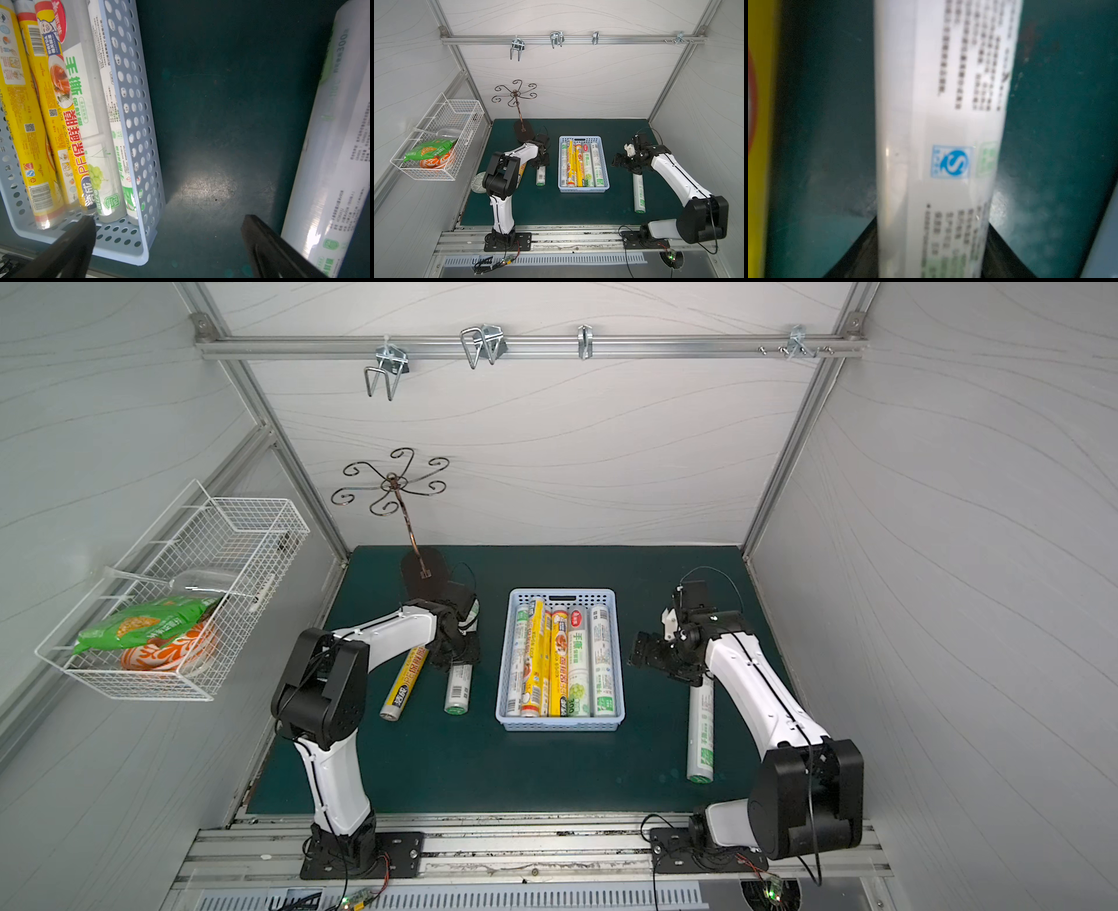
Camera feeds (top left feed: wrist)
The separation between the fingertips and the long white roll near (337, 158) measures 6.1 inches.
